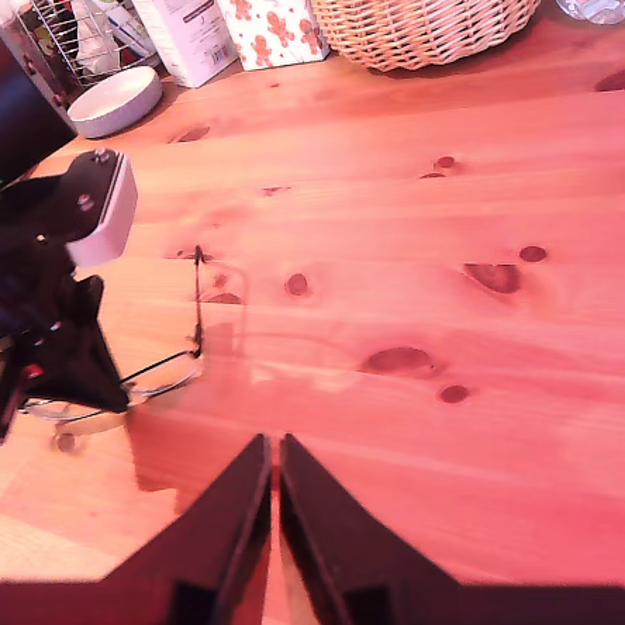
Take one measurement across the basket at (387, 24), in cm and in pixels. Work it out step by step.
Physical span ≈ 18.5 cm
Edges: (320, 24), (525, 24)
Span in the image = 525 - 320 = 205 px
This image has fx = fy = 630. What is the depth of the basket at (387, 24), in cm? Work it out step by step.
Depth = focal length × physical span / span in the image = 630 × 18.5 / 205 = 56.9 cm
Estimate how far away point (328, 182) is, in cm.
51.9
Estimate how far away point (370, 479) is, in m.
0.313
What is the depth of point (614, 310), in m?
0.328
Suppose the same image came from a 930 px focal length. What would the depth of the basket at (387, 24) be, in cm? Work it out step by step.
Depth = focal length × physical span / span in the image = 930 × 18.5 / 205 = 83.9 cm
